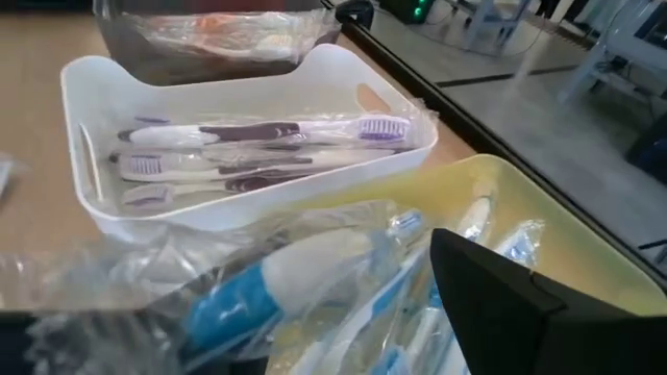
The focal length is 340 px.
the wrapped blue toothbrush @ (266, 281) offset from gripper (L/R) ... 2.6 cm left
